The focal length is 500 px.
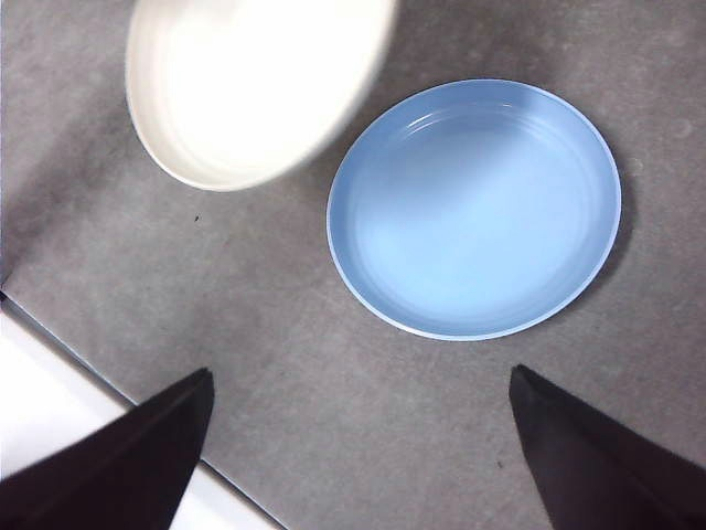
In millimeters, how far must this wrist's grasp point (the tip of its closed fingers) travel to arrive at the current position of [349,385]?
232

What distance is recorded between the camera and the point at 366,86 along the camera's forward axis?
28.5 centimetres

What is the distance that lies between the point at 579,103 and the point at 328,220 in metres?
0.208

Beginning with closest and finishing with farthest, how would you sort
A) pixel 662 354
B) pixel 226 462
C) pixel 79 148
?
1. pixel 662 354
2. pixel 226 462
3. pixel 79 148

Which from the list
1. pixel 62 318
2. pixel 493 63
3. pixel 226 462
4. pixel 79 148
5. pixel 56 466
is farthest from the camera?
pixel 79 148

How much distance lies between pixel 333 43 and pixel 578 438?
0.931 ft

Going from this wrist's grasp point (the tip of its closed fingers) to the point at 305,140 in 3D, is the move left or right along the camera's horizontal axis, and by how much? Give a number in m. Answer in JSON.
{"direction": "left", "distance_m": 0.036}

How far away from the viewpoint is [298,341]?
37.0 centimetres

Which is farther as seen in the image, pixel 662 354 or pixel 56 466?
pixel 662 354

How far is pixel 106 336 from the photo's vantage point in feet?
1.376

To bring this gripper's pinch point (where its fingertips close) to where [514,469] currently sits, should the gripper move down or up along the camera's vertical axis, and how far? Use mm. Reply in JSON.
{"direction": "down", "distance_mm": 95}

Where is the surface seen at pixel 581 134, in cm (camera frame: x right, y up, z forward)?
(15.1, 8.9, 34.3)

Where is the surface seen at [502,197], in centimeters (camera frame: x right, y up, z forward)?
(10.2, 4.8, 36.0)

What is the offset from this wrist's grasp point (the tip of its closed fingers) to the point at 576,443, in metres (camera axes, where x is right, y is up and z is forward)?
(0.038, -0.003, -0.032)

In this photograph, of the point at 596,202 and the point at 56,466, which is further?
the point at 596,202

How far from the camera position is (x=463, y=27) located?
0.428m

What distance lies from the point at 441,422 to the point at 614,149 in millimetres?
226

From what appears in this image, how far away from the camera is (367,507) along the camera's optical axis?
0.318 m

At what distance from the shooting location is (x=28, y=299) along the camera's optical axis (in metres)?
0.458

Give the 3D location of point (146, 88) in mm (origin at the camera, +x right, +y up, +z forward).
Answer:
(-151, 123, 351)

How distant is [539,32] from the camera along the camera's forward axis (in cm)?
40.5

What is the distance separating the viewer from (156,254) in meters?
0.434

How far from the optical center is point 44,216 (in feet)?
1.604

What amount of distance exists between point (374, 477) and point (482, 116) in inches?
10.67

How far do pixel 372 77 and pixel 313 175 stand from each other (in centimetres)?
14.4

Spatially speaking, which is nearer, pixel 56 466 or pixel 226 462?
pixel 56 466
